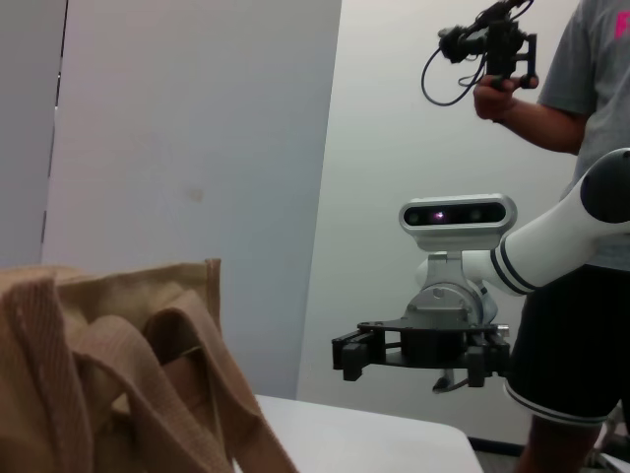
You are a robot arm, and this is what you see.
Between point [102, 160] and point [344, 140], the lens is nearest to point [102, 160].
Of point [286, 168] and point [514, 428], the one in front from the camera's view is point [286, 168].
From the look of it, point [369, 109] is 98.9 inches from the camera.
Point [35, 101] has a depth from the camera of 33.3 inches.
Point [252, 155] sits 37.1 inches from the camera.
distance from point [35, 101] to point [514, 428] is roughly 97.8 inches
